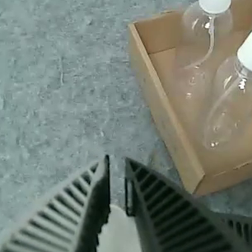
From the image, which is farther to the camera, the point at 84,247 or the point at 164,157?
the point at 164,157

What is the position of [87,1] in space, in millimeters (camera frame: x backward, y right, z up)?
(-427, -44, 143)

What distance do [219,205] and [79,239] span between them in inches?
9.91

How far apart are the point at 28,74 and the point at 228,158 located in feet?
0.716

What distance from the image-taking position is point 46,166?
0.346 m

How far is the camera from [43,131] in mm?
362

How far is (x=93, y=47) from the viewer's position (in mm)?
400

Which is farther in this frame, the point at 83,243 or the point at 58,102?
the point at 58,102

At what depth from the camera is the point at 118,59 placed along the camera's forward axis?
1.288ft

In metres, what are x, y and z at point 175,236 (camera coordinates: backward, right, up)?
(-0.094, 0.013, -0.028)

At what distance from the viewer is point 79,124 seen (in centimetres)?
36.2

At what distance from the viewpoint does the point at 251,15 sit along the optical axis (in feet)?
1.254

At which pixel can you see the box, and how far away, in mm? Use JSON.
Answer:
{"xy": [169, 127], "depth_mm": 312}

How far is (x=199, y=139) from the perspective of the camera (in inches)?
13.92

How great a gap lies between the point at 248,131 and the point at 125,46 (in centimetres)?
15.6

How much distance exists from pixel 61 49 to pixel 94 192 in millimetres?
315

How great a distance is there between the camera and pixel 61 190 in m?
0.108
